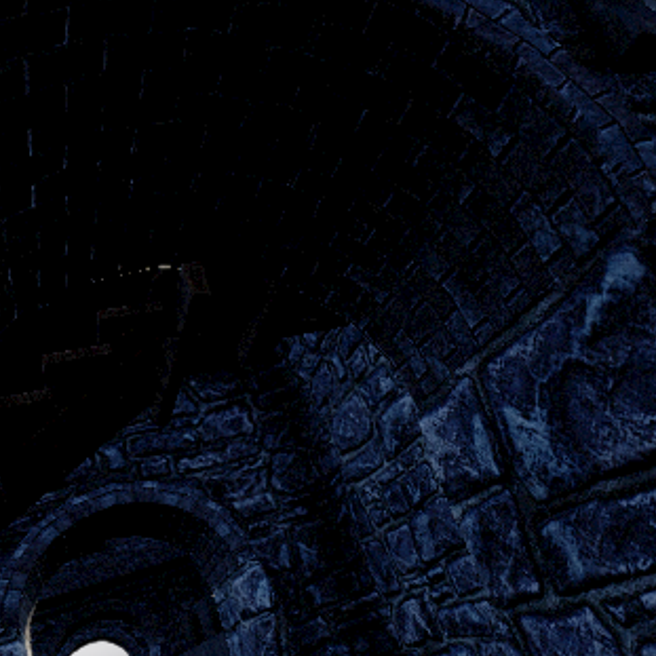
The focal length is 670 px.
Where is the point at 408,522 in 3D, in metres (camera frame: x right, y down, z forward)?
(0.98, 2.38, 8.00)

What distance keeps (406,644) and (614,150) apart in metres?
7.57

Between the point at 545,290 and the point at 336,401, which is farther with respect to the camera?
the point at 336,401

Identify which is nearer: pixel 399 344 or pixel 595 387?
pixel 595 387

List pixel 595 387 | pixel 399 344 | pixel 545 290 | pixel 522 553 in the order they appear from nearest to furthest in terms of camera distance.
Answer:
pixel 595 387 → pixel 545 290 → pixel 522 553 → pixel 399 344

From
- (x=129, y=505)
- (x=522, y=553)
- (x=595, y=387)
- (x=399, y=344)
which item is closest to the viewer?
(x=595, y=387)

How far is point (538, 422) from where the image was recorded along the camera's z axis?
11.1ft

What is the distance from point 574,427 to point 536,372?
33 cm

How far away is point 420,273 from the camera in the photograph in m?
3.88

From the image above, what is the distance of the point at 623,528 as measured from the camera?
2986 millimetres

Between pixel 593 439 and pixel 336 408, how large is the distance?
20.8ft

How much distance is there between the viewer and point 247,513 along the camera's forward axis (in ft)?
31.9

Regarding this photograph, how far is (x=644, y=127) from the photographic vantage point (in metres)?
3.06

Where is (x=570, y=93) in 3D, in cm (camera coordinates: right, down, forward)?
(100, -95, 284)

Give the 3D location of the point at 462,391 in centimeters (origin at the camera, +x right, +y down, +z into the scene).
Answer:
(79, 39, 392)

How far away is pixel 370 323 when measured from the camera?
175 inches

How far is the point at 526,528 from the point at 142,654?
26383 mm

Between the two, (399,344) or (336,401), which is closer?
(399,344)

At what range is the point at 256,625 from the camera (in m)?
8.88

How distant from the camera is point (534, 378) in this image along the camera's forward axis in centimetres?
336

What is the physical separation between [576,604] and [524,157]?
7.26 ft

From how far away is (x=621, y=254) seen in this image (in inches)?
110

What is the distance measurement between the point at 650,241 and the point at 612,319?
371 mm
